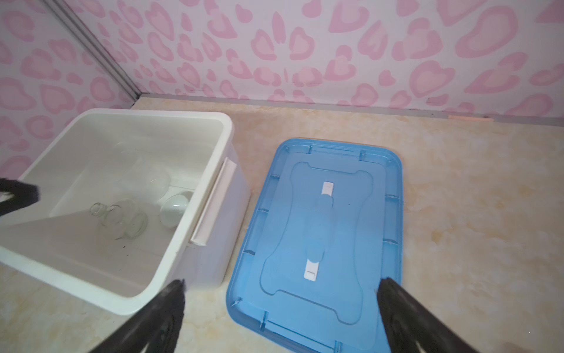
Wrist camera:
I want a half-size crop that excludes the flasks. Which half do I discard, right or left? left
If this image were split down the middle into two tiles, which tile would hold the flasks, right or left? left
